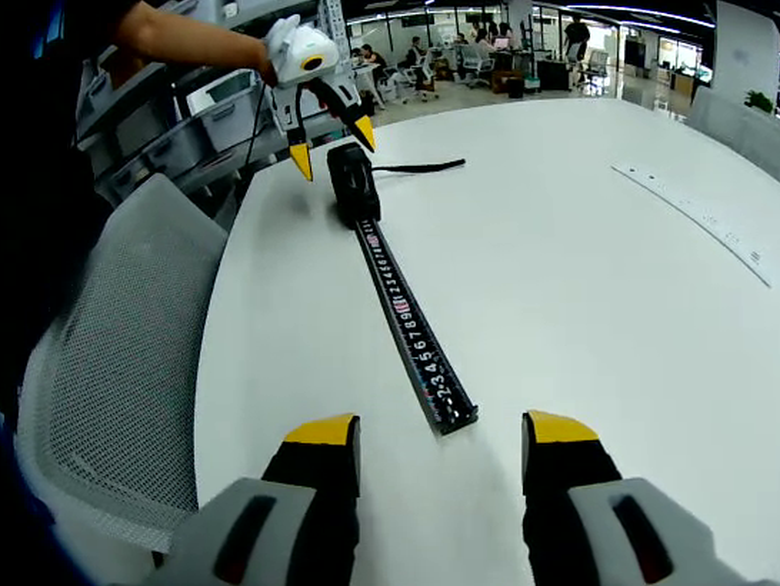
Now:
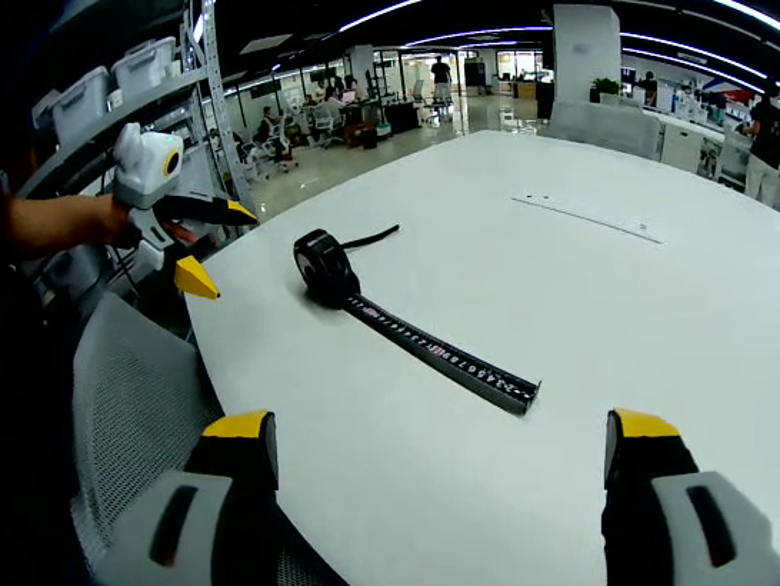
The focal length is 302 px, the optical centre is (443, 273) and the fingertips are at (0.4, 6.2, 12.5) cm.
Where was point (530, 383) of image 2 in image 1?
[469, 400]
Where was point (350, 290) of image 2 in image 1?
[368, 213]
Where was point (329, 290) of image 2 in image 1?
[346, 208]
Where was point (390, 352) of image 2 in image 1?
[363, 288]
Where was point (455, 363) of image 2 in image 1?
[406, 329]
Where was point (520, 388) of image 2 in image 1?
[455, 399]
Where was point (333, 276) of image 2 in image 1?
[352, 194]
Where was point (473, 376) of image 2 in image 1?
[413, 356]
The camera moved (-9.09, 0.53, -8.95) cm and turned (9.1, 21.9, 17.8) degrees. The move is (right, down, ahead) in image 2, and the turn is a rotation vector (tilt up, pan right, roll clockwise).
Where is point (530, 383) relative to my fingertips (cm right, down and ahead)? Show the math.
In image 1: (469, 400)
Lens distortion: small
With the camera's turn undone = (469, 400) rotated by (-9.1, -21.9, -17.8) degrees = (401, 466)
Parallax in x = 401 - 530 = -129 px
Pixels from centre = 401 - 443 = -42 px
Depth = (focal length * move right - pixels from centre * move ahead) / parallax = (302 * (-9.09) - (-42) * (-8.95)) / (-129) = (-2745.18 - 375.9) / (-129) = -3121.08 / (-129) = 24.2 cm
Right of the camera: about 7.5 cm
Down from the camera: about 9.5 cm
From the fingertips = (right, down, depth) - fingertips = (7.5, 9.5, 24.2) - (0.4, 6.2, 12.5) = (7.1, 3.3, 11.7) cm
Between the fingers? no
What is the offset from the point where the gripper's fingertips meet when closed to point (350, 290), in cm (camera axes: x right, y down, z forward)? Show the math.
In image 1: (368, 213)
Lens distortion: small
With the camera's turn undone = (368, 213) rotated by (-9.1, -21.9, -17.8) degrees = (218, 305)
Parallax in x = 218 - 350 = -132 px
Pixels from centre = 218 - 443 = -225 px
Depth = (focal length * move right - pixels from centre * move ahead) / parallax = (302 * (-9.09) - (-225) * (-8.95)) / (-132) = (-2745.18 - 2013.75) / (-132) = -4758.93 / (-132) = 36.1 cm
Right of the camera: about -11.5 cm
Down from the camera: about 2.1 cm
From the fingertips = (right, down, depth) - fingertips = (-11.5, 2.1, 36.1) - (0.4, 6.2, 12.5) = (-11.9, -4.1, 23.6) cm
Between the fingers? no
